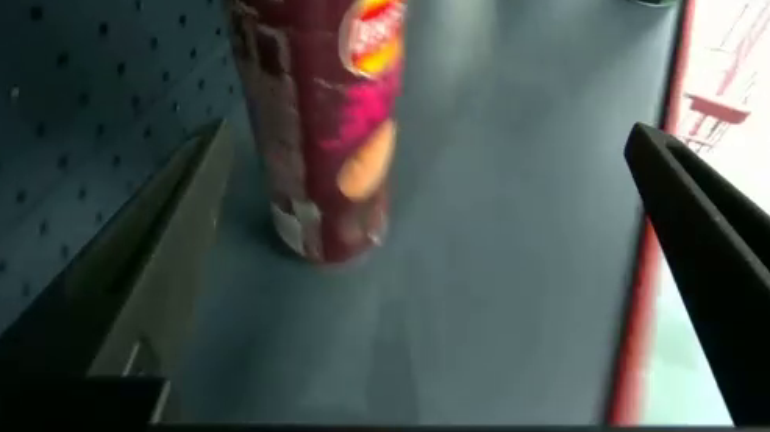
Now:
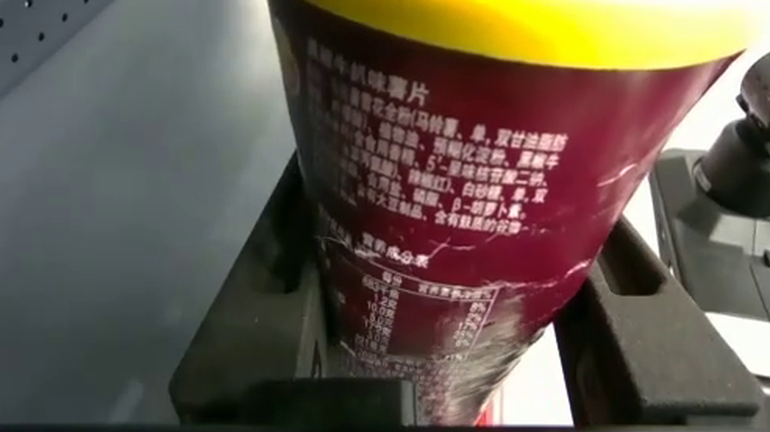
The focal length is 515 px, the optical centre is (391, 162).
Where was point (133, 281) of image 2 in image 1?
[461, 214]
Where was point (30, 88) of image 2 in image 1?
hidden
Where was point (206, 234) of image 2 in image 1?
[503, 194]
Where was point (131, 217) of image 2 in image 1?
[455, 174]
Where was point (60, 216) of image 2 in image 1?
[412, 165]
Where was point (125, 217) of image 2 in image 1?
[451, 173]
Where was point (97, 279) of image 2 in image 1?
[439, 208]
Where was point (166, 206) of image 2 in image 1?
[476, 171]
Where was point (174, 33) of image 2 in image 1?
[467, 47]
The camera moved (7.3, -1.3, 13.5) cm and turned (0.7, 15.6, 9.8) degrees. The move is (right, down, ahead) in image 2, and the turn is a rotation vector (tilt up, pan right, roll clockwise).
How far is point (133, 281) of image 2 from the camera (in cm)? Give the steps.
In image 1: (461, 214)
Lens distortion: small
Without the rotation = (461, 214) rotated by (-0.7, -15.6, -9.8) degrees = (329, 220)
Shift in x = 329 - 133 = 196 px
Pixels from centre = 329 - 391 = -62 px
Depth = (focal length * move right - pixels from centre * move ahead) / shift = (515 * 7.3 - (-62) * 13.5) / 196 = (3759.5 - (-837)) / 196 = 4596.5 / 196 = 23.5 cm
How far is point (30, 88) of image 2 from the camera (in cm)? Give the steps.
In image 1: hidden, so can't triangulate
Depth ≈ 30.9 cm
